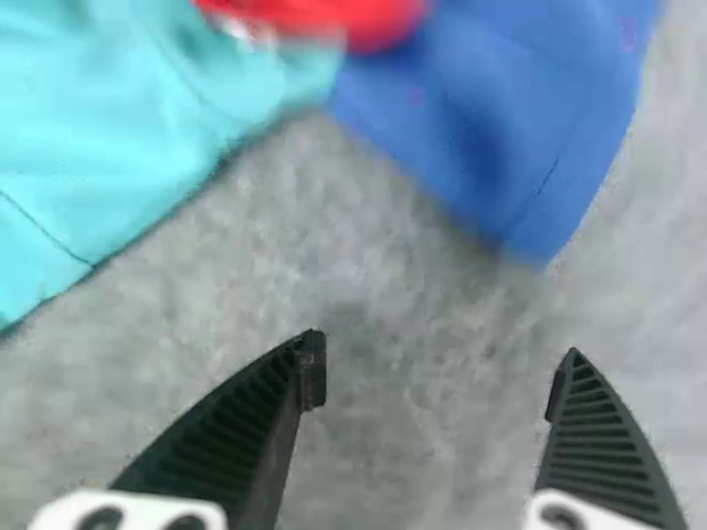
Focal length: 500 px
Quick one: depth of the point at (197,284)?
About 5.7 inches
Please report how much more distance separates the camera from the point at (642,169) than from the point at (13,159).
About 1.3 inches
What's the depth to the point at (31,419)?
About 5.7 inches
